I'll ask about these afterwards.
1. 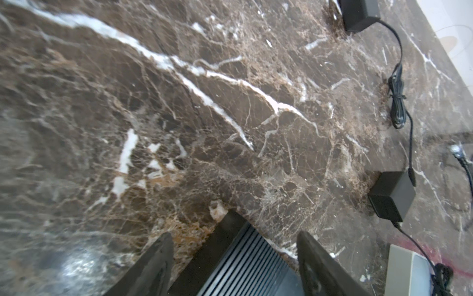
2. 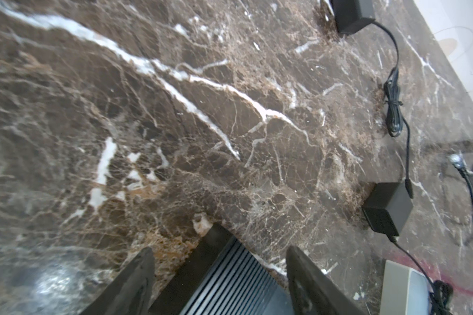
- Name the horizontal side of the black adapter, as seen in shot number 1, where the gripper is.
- left
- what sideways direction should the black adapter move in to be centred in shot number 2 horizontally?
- left
